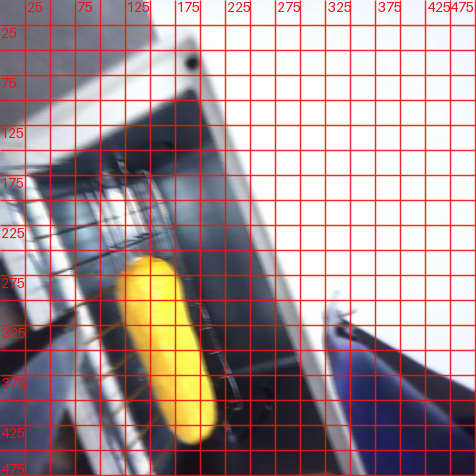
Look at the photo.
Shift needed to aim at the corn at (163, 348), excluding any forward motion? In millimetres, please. 28 mm to the left, then 102 mm down.
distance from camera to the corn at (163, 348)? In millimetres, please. 292 mm.
